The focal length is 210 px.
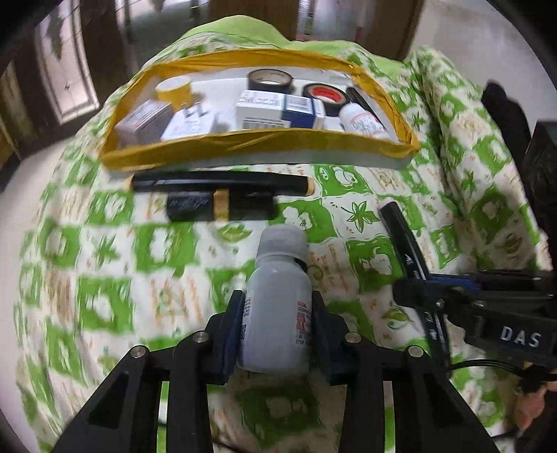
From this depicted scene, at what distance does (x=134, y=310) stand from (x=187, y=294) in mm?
36

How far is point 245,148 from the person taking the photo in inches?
5.72

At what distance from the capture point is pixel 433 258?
0.475 feet

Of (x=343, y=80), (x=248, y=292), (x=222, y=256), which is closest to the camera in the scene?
(x=248, y=292)

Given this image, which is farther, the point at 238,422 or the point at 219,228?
the point at 219,228

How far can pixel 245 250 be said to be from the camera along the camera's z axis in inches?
5.31

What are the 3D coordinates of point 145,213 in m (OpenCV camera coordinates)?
(-0.094, -0.019, 0.134)

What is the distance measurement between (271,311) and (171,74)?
12.43 inches

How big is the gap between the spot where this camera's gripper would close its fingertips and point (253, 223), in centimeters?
5.0

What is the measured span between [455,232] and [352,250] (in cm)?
13.2

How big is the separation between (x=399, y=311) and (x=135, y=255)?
7.03 inches

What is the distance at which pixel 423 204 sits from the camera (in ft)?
0.557

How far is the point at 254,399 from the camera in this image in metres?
0.092

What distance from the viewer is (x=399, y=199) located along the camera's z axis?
16.5 centimetres

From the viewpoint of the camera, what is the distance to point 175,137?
5.48 inches

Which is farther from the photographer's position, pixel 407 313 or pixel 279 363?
pixel 407 313

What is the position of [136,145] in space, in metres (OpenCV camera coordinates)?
(-0.119, -0.081, 0.141)

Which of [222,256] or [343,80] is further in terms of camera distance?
[343,80]

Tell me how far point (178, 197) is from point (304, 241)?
0.284 feet

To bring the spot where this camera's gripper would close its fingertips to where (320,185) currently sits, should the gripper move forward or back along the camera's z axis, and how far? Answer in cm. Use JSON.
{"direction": "forward", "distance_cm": 3.2}

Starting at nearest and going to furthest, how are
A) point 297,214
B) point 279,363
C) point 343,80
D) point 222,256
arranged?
1. point 279,363
2. point 222,256
3. point 297,214
4. point 343,80

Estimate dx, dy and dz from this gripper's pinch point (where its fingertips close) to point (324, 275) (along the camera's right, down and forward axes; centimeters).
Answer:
(3.1, -1.2, 0.0)

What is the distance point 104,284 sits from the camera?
102mm

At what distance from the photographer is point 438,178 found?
18.8 centimetres

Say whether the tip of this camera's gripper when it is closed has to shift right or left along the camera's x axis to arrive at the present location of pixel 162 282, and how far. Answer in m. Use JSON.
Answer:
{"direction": "left", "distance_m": 0.068}

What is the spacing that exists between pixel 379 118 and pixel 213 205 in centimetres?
22.6

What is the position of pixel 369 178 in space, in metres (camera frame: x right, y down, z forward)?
(0.083, -0.054, 0.171)
